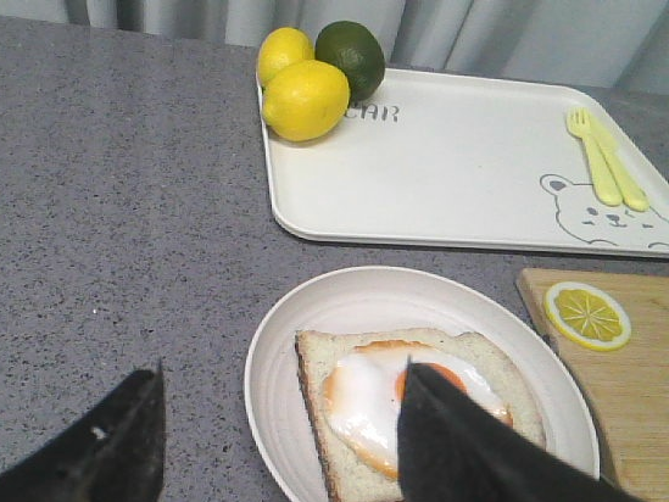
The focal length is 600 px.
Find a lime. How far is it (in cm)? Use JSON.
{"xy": [345, 45], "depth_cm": 55.0}
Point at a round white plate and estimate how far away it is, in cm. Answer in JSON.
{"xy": [358, 299], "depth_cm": 40.2}
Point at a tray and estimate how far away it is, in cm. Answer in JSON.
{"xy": [456, 161], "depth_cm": 55.7}
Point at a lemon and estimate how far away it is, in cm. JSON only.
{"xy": [589, 317], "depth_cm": 41.0}
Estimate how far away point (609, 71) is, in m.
0.730
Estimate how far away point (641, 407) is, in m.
0.367
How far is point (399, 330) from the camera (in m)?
0.377
